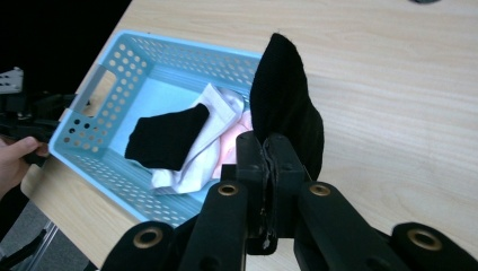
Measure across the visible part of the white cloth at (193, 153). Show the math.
True span ~ 15.3 cm
Edges: (172, 188), (231, 92)
Apparent span = sqrt((231 - 172)**2 + (188 - 92)**2) = 113 px
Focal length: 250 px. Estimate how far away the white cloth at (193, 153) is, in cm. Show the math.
Distance from the camera = focal length * true span / apparent span = 250 * 15.3 / 113 = 33.8 cm
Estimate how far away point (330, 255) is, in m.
0.051
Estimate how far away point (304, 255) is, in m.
0.071
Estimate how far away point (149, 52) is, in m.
0.400
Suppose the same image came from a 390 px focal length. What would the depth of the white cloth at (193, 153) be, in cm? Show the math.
Distance from the camera = focal length * true span / apparent span = 390 * 15.3 / 113 = 52.8 cm
